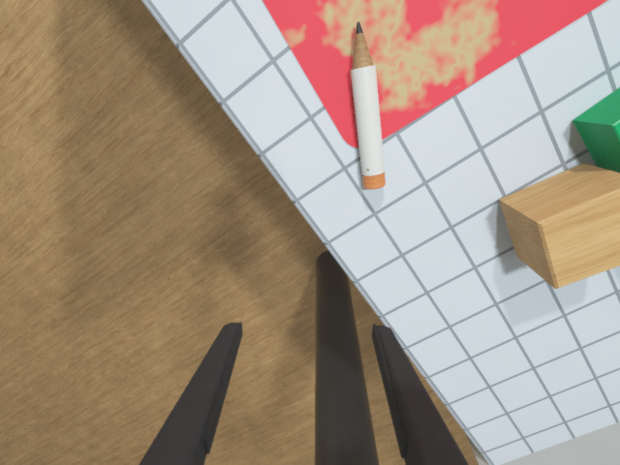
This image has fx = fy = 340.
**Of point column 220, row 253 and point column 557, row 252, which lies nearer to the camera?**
point column 557, row 252

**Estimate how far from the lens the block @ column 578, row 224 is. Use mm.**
191 millimeters

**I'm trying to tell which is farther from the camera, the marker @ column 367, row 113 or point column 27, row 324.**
point column 27, row 324

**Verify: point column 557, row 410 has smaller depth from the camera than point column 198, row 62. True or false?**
false

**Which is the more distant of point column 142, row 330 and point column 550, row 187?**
point column 142, row 330

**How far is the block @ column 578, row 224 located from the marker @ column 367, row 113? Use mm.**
134 millimeters

